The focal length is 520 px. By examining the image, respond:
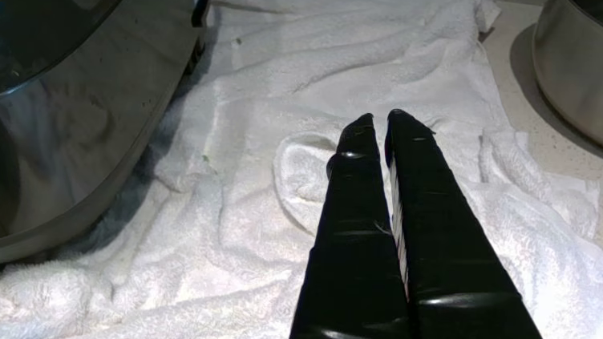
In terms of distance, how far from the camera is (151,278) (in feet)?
1.039

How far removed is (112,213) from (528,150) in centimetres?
31.3

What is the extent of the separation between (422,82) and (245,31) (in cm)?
17.9

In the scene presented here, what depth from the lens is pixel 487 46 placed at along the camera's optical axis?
49.2 cm

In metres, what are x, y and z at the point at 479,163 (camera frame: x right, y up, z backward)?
(0.134, 0.004, -0.379)

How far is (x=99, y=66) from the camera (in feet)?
0.898

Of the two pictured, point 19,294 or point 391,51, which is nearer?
point 19,294

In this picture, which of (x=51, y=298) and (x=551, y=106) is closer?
(x=51, y=298)

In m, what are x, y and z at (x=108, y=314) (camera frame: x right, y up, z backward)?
(-0.108, -0.082, -0.304)

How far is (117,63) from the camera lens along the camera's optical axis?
0.293 metres

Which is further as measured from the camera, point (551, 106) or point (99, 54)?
point (551, 106)

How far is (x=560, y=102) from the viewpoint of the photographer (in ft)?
1.336

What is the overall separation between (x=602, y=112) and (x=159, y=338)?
350 mm

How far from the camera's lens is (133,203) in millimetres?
361

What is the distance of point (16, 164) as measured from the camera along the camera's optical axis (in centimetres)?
25.5

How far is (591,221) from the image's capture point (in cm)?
35.0

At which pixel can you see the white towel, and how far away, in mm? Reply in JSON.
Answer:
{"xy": [330, 69], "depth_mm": 457}

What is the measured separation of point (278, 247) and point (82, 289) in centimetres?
11.5
